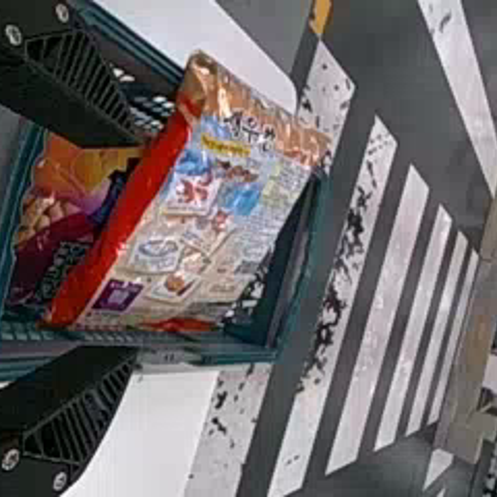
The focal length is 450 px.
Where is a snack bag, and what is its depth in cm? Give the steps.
Location: (164, 272)
Opposite edges: (133, 326), (263, 98)
Size in pixels = sqrt((263 - 133)**2 + (326 - 98)**2) = 262 px
Real size ~ 19.9 cm
Depth = focal length * real size / size in pixels = 450 * 19.9 / 262 = 34.2 cm
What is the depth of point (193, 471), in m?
1.855
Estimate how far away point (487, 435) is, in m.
7.235
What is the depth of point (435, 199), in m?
3.887
